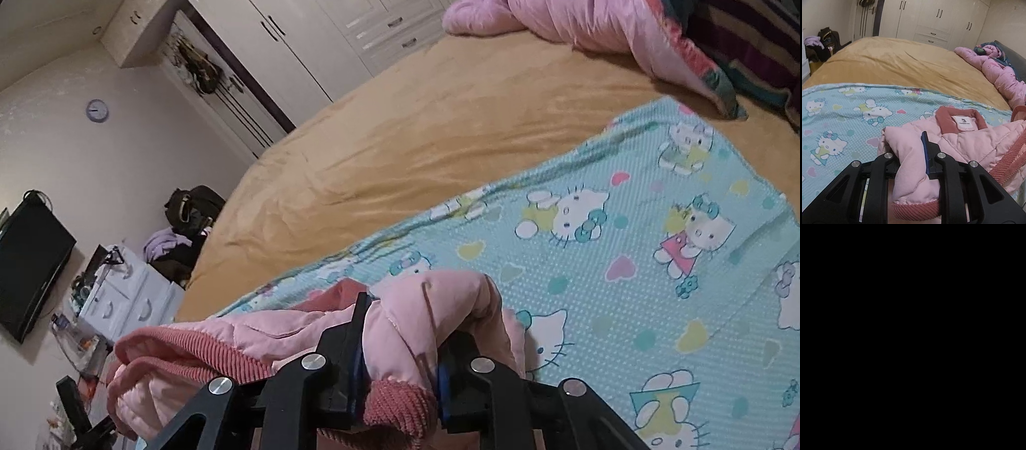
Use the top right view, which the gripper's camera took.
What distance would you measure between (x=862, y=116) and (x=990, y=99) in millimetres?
798

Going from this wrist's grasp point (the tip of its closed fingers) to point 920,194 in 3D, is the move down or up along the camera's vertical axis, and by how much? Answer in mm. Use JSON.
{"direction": "down", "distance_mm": 22}

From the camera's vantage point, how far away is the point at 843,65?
477mm

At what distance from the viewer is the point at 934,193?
56mm

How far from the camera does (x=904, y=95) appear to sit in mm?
407

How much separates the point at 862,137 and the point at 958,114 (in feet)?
1.134

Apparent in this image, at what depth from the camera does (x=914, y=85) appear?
0.478m

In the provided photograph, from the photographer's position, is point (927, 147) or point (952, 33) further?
point (952, 33)

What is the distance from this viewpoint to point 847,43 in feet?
6.710

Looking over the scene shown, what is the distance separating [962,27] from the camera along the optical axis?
68.07 inches

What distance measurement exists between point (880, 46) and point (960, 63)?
0.858 metres

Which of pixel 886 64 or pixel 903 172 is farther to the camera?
pixel 886 64

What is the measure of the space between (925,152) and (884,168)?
0.115 ft

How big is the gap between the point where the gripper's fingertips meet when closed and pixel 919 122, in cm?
18.4

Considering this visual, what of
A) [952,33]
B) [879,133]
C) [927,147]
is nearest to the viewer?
[927,147]

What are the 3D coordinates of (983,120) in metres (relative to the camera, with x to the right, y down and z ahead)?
(0.286, 0.038, 0.370)

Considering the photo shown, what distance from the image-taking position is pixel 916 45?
1123 mm

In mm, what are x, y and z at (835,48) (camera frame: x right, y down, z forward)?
(-1304, -1043, 1160)

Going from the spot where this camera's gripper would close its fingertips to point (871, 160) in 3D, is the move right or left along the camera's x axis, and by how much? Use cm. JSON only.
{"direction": "left", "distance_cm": 10.6}

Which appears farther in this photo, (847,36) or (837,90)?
(847,36)

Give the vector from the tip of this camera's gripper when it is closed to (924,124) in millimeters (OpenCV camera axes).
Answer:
(33, 5, 176)

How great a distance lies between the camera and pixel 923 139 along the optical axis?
0.322 feet

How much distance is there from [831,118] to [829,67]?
0.414 metres

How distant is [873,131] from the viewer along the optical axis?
0.947 ft

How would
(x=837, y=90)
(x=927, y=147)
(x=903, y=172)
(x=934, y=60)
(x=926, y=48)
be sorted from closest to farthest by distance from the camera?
(x=903, y=172)
(x=927, y=147)
(x=837, y=90)
(x=934, y=60)
(x=926, y=48)

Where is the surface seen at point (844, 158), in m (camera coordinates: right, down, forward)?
(-0.177, 0.122, 0.209)

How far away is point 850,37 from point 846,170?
338.7 cm
